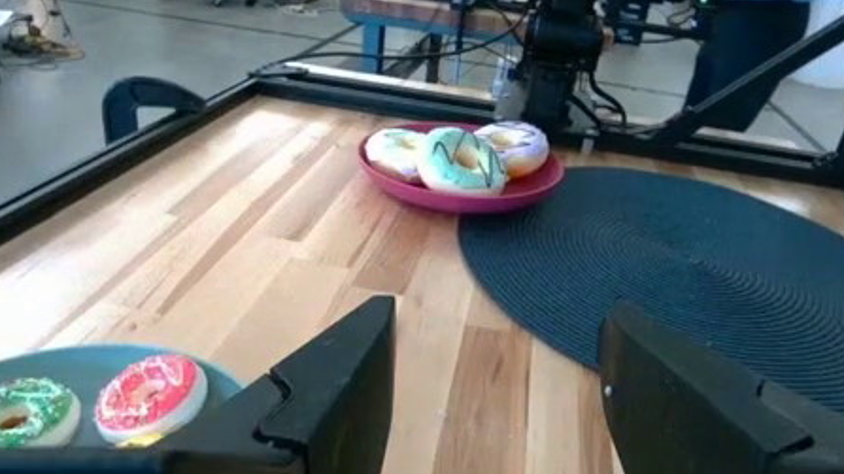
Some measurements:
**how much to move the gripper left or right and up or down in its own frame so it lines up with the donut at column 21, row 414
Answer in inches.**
left 8 in, then down 5 in

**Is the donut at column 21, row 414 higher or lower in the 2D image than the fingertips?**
lower

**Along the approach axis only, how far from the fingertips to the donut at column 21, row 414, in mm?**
~129 mm

